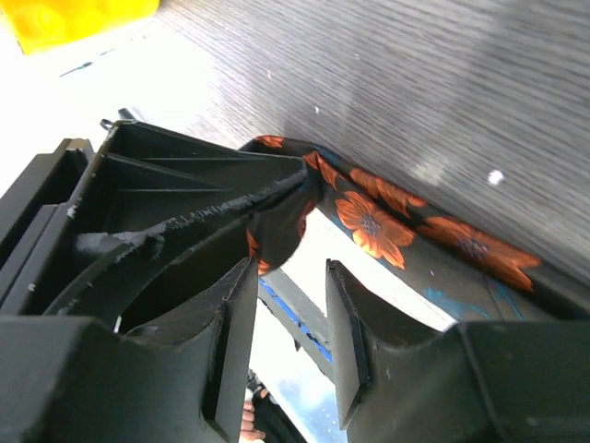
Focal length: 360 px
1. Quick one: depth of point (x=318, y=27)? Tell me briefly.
The scene depth at point (x=318, y=27) is 13.3 cm.
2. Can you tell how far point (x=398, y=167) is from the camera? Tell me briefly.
Along the camera's viewing axis, point (x=398, y=167) is 13.8 cm out.
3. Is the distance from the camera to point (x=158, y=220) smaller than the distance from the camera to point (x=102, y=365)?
no
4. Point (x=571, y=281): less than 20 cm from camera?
yes
